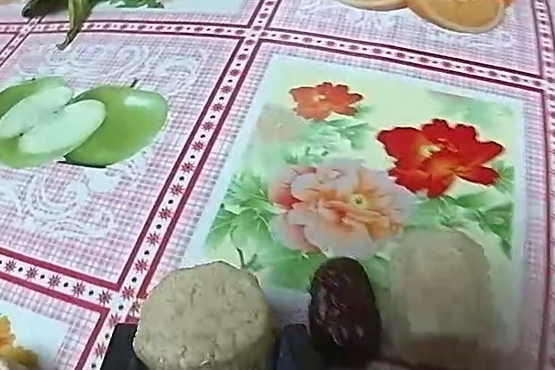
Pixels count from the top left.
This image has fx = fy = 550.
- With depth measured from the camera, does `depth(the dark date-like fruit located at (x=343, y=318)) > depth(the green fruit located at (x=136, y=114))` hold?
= no
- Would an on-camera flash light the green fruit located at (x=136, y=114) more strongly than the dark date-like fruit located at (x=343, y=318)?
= no
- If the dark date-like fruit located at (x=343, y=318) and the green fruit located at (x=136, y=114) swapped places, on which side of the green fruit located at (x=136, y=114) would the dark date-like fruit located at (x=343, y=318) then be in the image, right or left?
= left
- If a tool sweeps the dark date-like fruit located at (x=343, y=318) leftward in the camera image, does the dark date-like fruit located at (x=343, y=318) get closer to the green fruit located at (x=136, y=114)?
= yes
